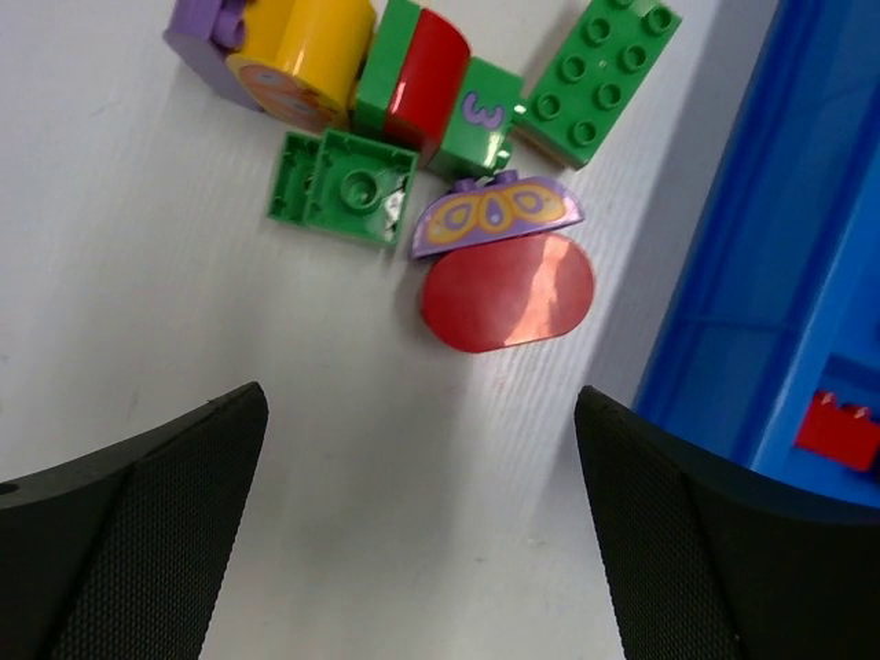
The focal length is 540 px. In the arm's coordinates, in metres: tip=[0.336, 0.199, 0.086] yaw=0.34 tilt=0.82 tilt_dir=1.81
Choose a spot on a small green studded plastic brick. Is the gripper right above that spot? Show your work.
Small green studded plastic brick: pixel (362, 178)
Where the gripper would land: (405, 364)
Error right in the image ≈ -0.016 m
Error up in the image ≈ 0.067 m
Image right, in the arm's axes = (cos(yaw), sin(yaw)) = (cos(0.34), sin(0.34)) = (0.943, 0.333)
Image up, in the arm's axes = (-sin(yaw), cos(yaw)) = (-0.333, 0.943)
Move = error right * image right + error up * image up = -0.016 * (0.943, 0.333) + 0.067 * (-0.333, 0.943) = (-0.037, 0.058) m
Target = tip + move = (0.336, 0.199) + (-0.037, 0.058) = (0.299, 0.257) m
Distance to move = sqrt((-0.037)^2 + 0.058^2) = 0.069 m
Lined up (within 0.02 m)? 0.069 >= 0.02, so no
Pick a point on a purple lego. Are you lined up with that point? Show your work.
Purple lego: pixel (502, 209)
Where the gripper would land: (405, 364)
Error right in the image ≈ 0.032 m
Error up in the image ≈ 0.059 m
Image right, in the arm's axes = (cos(yaw), sin(yaw)) = (cos(0.34), sin(0.34)) = (0.943, 0.333)
Image up, in the arm's axes = (-sin(yaw), cos(yaw)) = (-0.333, 0.943)
Move = error right * image right + error up * image up = 0.032 * (0.943, 0.333) + 0.059 * (-0.333, 0.943) = (0.011, 0.066) m
Target = tip + move = (0.336, 0.199) + (0.011, 0.066) = (0.347, 0.265) m
Distance to move = sqrt(0.011^2 + 0.066^2) = 0.067 m
Lined up (within 0.02 m)? 0.067 >= 0.02, so no
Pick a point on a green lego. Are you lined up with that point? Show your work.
Green lego: pixel (597, 72)
Where the gripper would land: (405, 364)
Error right in the image ≈ 0.067 m
Error up in the image ≈ 0.109 m
Image right, in the arm's axes = (cos(yaw), sin(yaw)) = (cos(0.34), sin(0.34)) = (0.943, 0.333)
Image up, in the arm's axes = (-sin(yaw), cos(yaw)) = (-0.333, 0.943)
Move = error right * image right + error up * image up = 0.067 * (0.943, 0.333) + 0.109 * (-0.333, 0.943) = (0.027, 0.125) m
Target = tip + move = (0.336, 0.199) + (0.027, 0.125) = (0.363, 0.324) m
Distance to move = sqrt(0.027^2 + 0.125^2) = 0.128 m
Lined up (within 0.02 m)? 0.128 >= 0.02, so no
